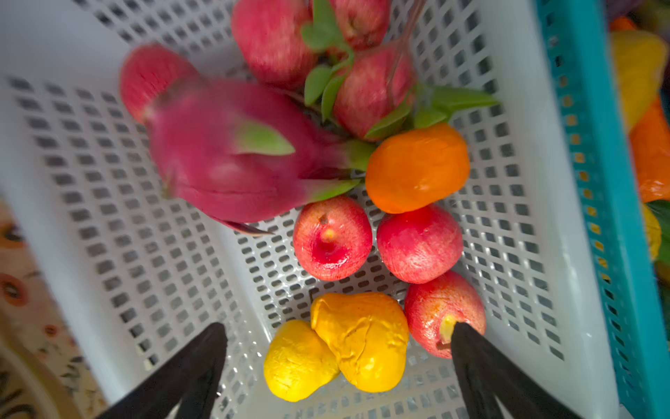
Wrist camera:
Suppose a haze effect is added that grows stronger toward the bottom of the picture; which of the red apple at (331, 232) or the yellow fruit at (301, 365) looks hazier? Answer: the yellow fruit
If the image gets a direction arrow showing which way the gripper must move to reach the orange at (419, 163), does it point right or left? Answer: right
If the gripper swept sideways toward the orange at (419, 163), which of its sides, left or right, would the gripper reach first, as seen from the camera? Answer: left
